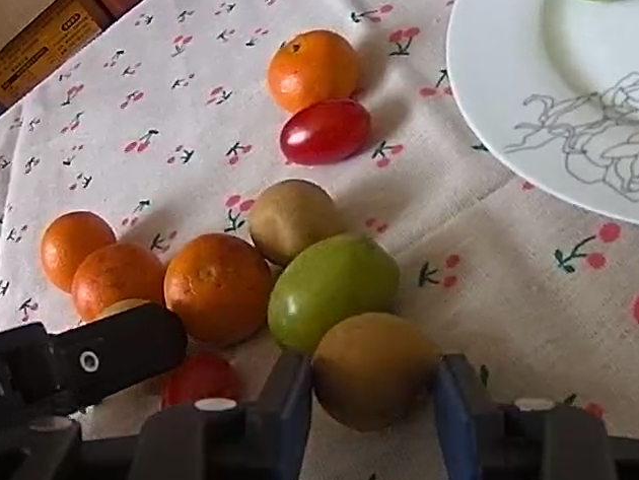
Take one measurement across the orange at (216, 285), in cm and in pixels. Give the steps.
True size ~ 3.1 cm
Endpoints: (206, 342), (227, 234)
Apparent size = sqrt((227 - 206)**2 + (342 - 234)**2) = 110 px
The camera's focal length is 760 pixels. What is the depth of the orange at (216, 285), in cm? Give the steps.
Distance = focal length * true size / apparent size = 760 * 3.1 / 110 = 21.4 cm
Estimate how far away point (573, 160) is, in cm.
18.3
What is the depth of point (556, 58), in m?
0.220
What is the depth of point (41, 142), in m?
0.381
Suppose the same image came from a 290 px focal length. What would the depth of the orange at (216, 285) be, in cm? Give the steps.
Distance = focal length * true size / apparent size = 290 * 3.1 / 110 = 8.2 cm
